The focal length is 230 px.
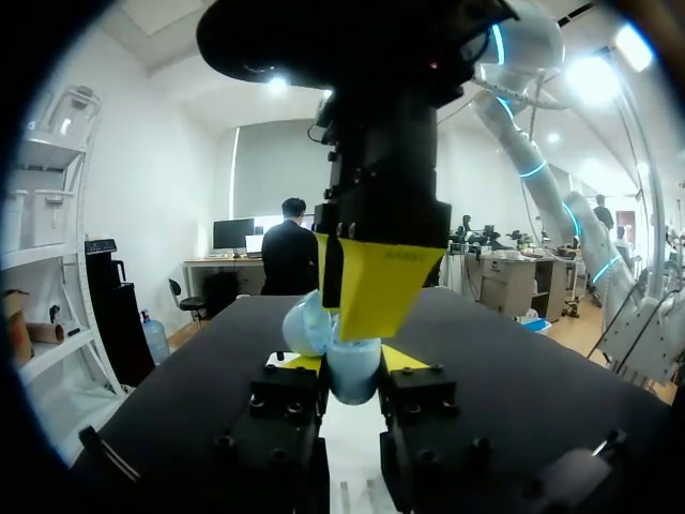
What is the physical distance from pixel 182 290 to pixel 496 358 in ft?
8.52

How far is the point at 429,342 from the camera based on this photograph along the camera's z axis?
0.35 metres

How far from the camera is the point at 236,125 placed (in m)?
2.34

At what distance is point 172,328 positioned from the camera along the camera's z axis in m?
1.65

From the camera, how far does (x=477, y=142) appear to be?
254.1cm

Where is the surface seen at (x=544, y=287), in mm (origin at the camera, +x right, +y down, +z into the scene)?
(1768, 235, 1513)

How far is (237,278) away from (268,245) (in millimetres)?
1282

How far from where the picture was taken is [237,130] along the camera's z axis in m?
2.43

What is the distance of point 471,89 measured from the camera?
1611 millimetres

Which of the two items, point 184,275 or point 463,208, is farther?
point 463,208

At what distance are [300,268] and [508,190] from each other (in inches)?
120.36

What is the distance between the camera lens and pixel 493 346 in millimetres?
304

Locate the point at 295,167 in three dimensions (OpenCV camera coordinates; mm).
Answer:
(-704, -1169, 2558)

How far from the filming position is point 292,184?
257.8 cm

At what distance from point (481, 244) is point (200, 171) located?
3169mm

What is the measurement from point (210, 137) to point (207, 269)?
5.620ft

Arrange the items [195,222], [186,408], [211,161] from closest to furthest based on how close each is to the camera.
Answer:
[186,408], [195,222], [211,161]

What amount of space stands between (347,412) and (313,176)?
271.8 cm

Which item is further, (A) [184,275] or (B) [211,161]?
(B) [211,161]

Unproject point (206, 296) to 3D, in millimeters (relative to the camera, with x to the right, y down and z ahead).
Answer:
(-1753, 407, 2261)

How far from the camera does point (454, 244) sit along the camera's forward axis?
2.26 m

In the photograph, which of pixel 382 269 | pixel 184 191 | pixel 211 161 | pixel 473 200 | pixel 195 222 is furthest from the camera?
pixel 473 200

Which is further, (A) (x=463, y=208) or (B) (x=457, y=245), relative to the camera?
(A) (x=463, y=208)
